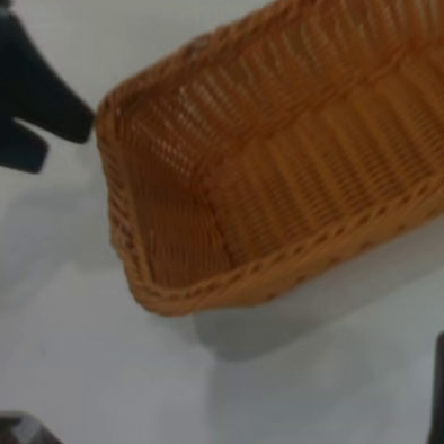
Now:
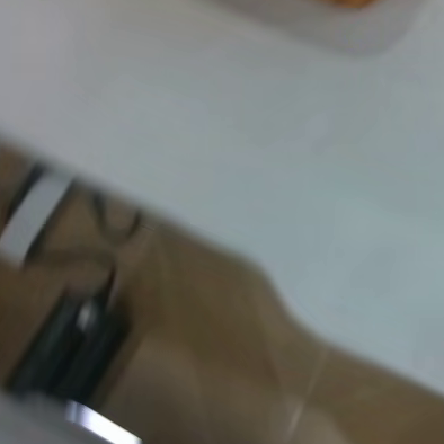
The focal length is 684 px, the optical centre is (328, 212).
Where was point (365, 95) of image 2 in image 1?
out of view
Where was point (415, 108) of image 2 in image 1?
out of view
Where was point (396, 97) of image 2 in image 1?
out of view
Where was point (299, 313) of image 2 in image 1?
out of view
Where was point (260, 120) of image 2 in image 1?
out of view
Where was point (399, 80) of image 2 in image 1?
out of view
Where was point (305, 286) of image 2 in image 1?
out of view
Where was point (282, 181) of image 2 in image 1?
out of view
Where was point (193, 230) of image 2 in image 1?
out of view
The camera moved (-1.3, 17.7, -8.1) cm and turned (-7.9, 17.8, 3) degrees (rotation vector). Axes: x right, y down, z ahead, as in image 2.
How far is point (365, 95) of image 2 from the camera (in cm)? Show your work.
In image 1: out of view, so can't triangulate
Depth by eye: about 45.6 cm
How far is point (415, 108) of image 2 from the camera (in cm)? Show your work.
In image 1: out of view, so can't triangulate
Depth by eye: about 45.1 cm
